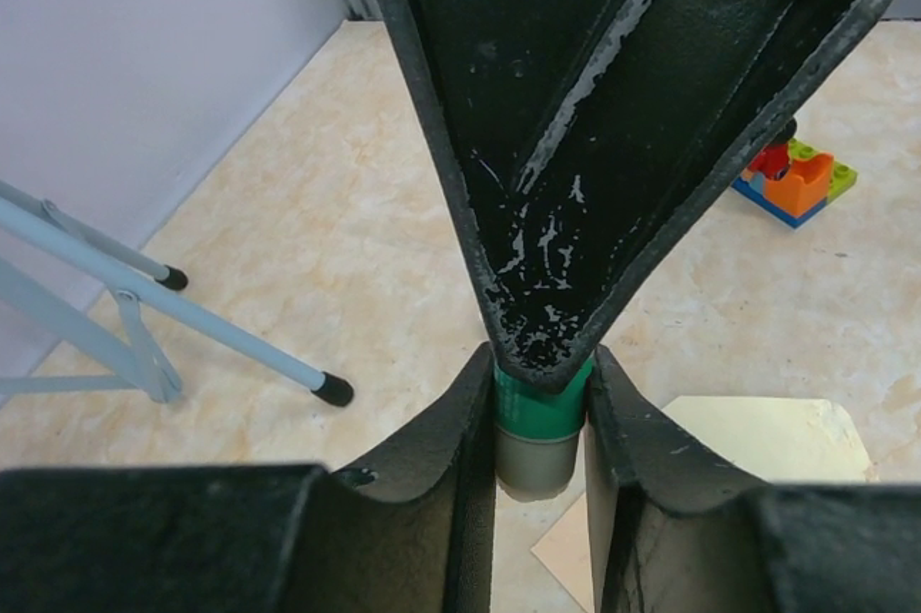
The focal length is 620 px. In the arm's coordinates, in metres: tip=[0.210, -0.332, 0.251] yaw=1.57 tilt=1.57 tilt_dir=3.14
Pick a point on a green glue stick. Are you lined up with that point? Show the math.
Green glue stick: at (541, 416)
Spot straight below the gripper: (651, 596)
Error right in the image ≈ 0.004 m
Error up in the image ≈ -0.025 m (as if seen from straight overhead; perspective puts the point's pixel above the landing spot)
Image right, in the arm's axes = (cos(yaw), sin(yaw)) = (cos(1.57), sin(1.57)) = (0.001, 1.000)
Image up, in the arm's axes = (-sin(yaw), cos(yaw)) = (-1.000, 0.001)
Move = error right × image right + error up × image up = 0.004 × (0.001, 1.000) + (-0.025) × (-1.000, 0.001) = (0.025, 0.004) m
Goal = tip + move = (0.210, -0.332) + (0.025, 0.004) = (0.235, -0.328) m
Length of the move = √(0.025² + 0.004²) = 0.025 m
Lined up (within 0.02 m)? 0.025 ≥ 0.02, so no
